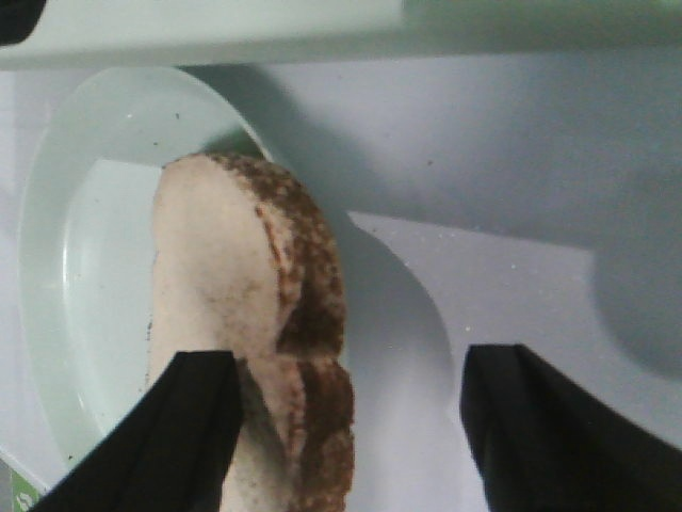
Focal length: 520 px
Query: Can you measure point column 62, row 184 to point column 133, row 291? Measure in mm. Use a full sentence.
Result: The straight-line distance between point column 62, row 184 and point column 133, row 291 is 57 mm.
Query: is point column 390, row 421 nearer to camera compared to point column 133, row 291
Result: yes
Query: Report the point-to-point distance between point column 478, row 401 and point column 346, row 382. Measure in mm. Use a full sentence.
Result: The 3D distance between point column 478, row 401 and point column 346, row 382 comes to 31 mm.
